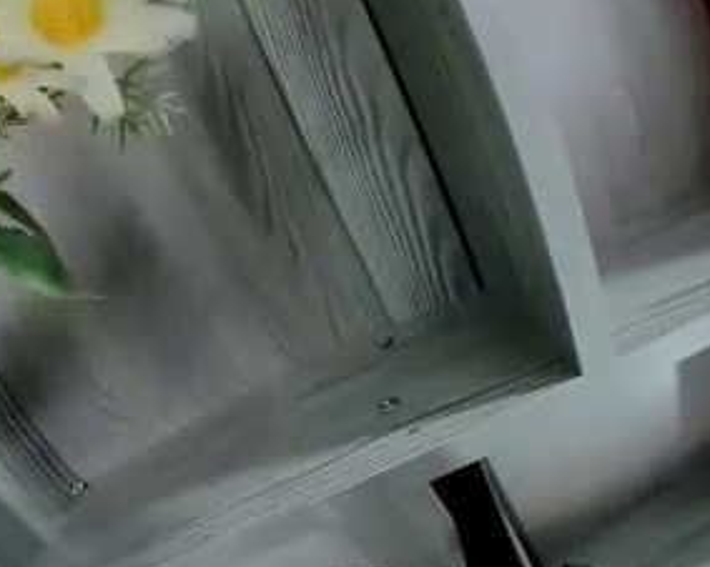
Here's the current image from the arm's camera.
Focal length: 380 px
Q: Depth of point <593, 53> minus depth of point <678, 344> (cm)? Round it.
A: About 10cm further away.
